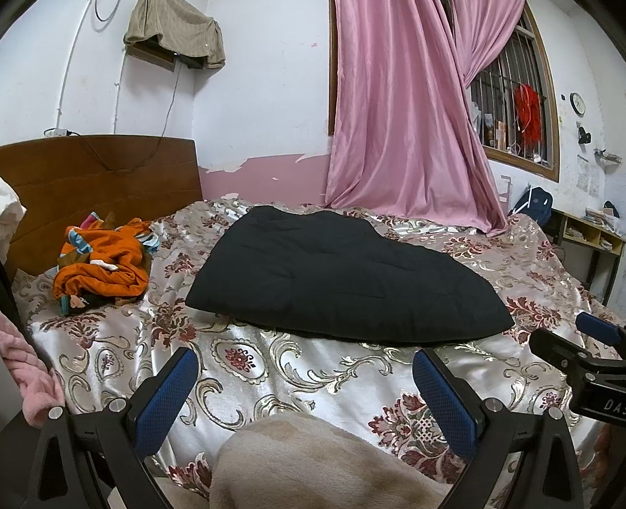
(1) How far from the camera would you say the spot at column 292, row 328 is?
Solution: 35.5cm
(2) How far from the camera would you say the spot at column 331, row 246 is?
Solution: 44.4cm
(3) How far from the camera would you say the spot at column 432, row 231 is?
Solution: 117.6cm
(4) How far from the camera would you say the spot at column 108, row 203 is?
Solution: 80.9cm
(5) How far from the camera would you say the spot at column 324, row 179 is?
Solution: 151.8cm
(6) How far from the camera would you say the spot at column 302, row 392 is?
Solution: 28.5cm
